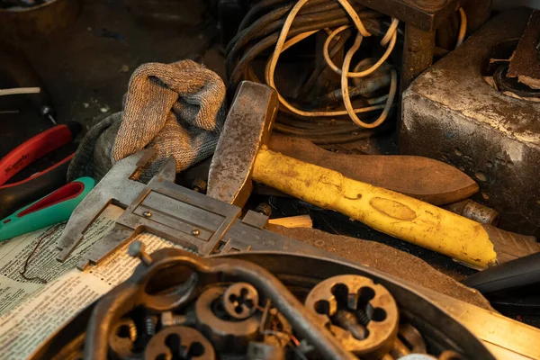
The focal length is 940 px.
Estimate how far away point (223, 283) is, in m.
0.66
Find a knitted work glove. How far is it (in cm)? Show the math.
Pixel: (160, 120)
Endpoints: (68, 172), (223, 85)
Size in the image = sqrt((223 - 68)^2 + (172 - 85)^2) = 178 px
Actual size: about 16.4 cm
Distance = focal length * actual size / size in the image = 940 * 16.4 / 178 = 86.6 cm
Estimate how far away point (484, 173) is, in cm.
84.4
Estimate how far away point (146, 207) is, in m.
0.78
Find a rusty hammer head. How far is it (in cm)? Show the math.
Pixel: (241, 142)
Endpoints: (222, 200), (261, 84)
Size in the image = sqrt((261 - 222)^2 + (200 - 84)^2) = 122 px
Actual size: about 10.9 cm
Distance = focal length * actual size / size in the image = 940 * 10.9 / 122 = 84.0 cm
